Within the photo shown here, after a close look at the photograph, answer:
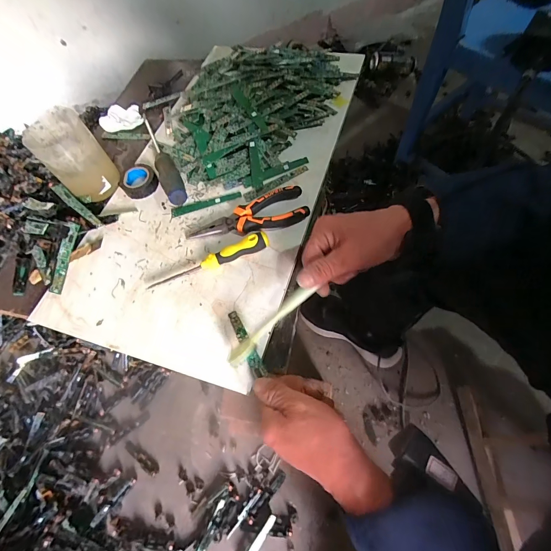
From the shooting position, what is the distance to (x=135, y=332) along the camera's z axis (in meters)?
0.371

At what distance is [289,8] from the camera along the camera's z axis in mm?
1095

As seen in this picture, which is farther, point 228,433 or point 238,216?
point 228,433

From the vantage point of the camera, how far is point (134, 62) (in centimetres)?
105.3

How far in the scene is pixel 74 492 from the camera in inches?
26.03

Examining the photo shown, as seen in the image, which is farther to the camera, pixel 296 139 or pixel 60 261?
pixel 296 139

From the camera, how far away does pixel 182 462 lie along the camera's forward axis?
70.5cm

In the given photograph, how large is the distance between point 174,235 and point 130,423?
556mm

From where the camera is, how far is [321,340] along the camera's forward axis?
0.784 meters

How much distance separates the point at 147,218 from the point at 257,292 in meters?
0.199

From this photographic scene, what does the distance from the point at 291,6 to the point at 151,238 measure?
1102mm

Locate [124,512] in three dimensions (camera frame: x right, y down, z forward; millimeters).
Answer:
(-314, 491, 666)

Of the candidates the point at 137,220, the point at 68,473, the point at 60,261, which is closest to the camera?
the point at 60,261

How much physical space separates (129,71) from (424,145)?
97.1 cm

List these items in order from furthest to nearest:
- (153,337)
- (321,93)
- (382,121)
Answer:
(382,121) → (321,93) → (153,337)

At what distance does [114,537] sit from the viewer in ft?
2.108

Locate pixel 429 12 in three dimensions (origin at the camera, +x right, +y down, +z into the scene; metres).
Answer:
(0.454, -0.774, 0.940)

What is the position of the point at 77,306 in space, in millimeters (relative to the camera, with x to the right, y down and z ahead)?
(-241, 38, 393)

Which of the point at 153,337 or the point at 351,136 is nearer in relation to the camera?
the point at 153,337

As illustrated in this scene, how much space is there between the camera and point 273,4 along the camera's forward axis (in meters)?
1.087

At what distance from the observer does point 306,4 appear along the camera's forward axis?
1059mm

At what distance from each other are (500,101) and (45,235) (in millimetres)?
1062

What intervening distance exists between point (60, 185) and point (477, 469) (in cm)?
85.3
